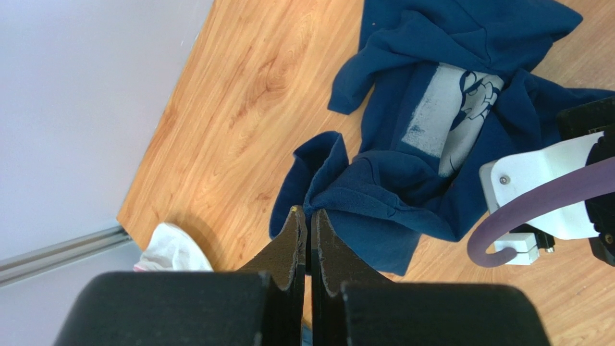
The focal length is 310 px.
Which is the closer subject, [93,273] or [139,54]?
[139,54]

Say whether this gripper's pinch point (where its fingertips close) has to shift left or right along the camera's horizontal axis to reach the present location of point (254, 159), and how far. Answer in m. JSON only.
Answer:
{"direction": "left", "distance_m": 0.086}

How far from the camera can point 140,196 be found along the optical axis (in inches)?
23.54

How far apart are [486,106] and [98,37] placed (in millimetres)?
441

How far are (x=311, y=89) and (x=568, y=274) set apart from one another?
35.9cm

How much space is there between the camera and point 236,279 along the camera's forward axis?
3.3 cm

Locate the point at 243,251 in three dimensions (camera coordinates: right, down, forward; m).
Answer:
(-0.110, 0.122, 0.507)

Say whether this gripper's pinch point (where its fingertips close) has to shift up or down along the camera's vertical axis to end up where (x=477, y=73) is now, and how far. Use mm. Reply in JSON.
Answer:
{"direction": "up", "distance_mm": 113}

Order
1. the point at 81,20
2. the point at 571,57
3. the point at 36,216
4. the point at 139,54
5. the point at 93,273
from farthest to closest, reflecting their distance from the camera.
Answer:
the point at 93,273
the point at 36,216
the point at 139,54
the point at 81,20
the point at 571,57

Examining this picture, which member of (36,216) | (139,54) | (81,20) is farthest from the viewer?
(36,216)

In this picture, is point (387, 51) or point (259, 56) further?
point (259, 56)

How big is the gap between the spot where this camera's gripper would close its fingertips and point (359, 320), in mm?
119

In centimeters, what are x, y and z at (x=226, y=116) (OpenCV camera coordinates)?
(-13.2, -9.2, 48.1)

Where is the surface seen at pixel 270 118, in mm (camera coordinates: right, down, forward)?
(-59, -83, 449)

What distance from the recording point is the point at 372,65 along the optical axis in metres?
0.332

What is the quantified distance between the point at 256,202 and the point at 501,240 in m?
0.353

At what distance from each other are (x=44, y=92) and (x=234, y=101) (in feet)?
0.750

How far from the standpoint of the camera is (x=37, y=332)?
48.3cm

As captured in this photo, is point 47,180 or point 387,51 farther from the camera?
point 47,180

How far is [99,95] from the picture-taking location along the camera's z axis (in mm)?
428

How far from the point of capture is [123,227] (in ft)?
2.079

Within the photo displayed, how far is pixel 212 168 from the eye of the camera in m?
0.510

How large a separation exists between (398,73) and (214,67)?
0.287 m

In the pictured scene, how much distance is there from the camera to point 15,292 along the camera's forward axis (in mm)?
502

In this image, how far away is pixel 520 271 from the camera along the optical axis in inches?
13.44

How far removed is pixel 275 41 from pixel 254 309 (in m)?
0.445

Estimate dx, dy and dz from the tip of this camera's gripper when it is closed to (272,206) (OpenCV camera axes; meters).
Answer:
(-0.059, 0.027, 0.321)
